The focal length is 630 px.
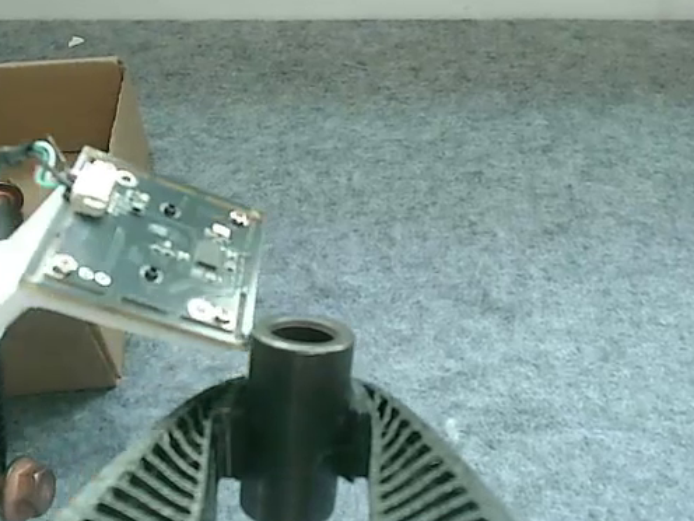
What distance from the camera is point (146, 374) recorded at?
0.24m

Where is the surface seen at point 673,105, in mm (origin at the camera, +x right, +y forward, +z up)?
(185, 366, 88)

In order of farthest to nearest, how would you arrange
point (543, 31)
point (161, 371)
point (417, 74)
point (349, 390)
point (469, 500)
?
point (543, 31), point (417, 74), point (161, 371), point (349, 390), point (469, 500)

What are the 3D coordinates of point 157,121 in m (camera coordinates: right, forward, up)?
(-0.107, 0.357, 0.079)

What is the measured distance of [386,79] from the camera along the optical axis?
0.39 meters

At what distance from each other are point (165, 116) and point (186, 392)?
185 millimetres

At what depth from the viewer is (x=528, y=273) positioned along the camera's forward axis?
278 millimetres

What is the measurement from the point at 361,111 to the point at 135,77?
0.14 meters

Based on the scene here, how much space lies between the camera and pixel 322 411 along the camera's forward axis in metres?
0.11

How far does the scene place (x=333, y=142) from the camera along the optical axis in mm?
343

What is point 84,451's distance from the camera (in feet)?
0.72

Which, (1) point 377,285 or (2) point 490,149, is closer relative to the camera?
(1) point 377,285

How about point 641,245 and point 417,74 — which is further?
point 417,74

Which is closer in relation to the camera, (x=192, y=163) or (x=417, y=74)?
(x=192, y=163)

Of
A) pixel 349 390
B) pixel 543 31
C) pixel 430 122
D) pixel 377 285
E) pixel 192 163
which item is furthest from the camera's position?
pixel 543 31

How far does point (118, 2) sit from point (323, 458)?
16.16 inches

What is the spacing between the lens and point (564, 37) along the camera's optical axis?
418mm

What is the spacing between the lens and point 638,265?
28.2 centimetres

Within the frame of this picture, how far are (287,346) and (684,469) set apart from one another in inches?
7.05

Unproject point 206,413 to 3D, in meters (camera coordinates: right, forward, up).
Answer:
(-0.025, 0.110, -0.027)

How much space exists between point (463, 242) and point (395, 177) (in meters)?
0.06

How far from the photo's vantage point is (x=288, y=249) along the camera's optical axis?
28.7 centimetres

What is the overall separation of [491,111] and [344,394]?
0.29 meters
